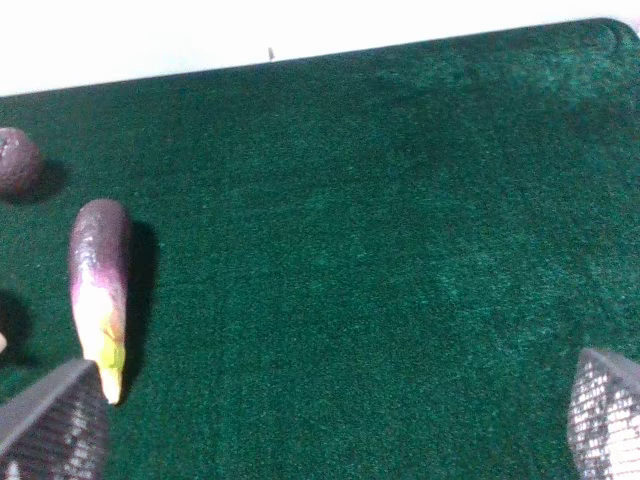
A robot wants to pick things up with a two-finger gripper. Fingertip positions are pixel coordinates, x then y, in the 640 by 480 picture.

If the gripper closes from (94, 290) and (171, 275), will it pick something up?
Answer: No

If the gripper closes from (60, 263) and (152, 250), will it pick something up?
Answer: Yes

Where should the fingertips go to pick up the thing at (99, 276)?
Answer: [[65, 306], [144, 292]]

